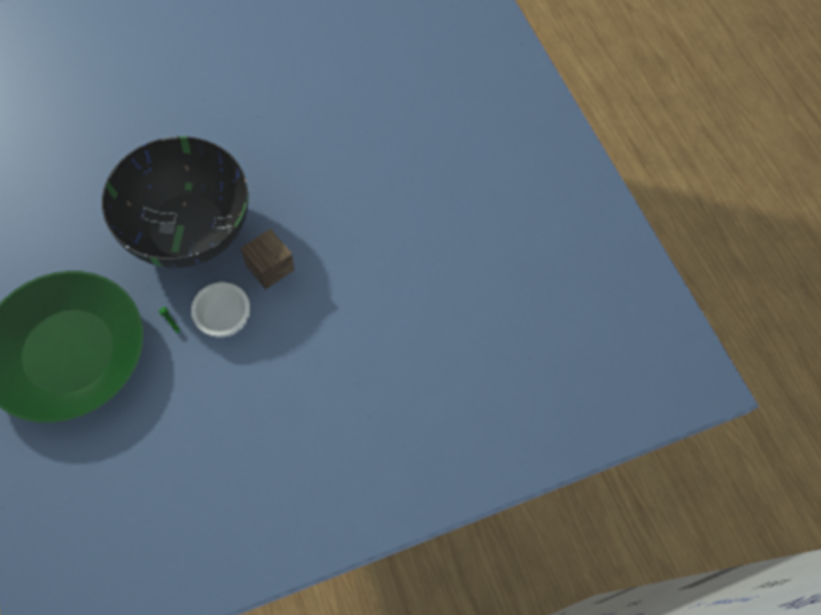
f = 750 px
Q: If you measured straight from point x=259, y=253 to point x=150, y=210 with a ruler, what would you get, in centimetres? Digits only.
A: 13.8
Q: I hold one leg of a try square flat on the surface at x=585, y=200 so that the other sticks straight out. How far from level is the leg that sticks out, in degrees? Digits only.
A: 90
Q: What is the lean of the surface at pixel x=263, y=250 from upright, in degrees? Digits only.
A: 90
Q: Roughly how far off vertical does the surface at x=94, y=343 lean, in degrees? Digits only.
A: 90
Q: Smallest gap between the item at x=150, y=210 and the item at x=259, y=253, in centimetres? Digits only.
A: 0.9
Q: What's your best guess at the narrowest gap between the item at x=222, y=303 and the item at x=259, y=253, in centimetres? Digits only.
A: 2.1
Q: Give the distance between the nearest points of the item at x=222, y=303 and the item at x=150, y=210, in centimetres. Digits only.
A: 2.2
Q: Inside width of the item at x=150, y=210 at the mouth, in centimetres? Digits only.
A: 13.6
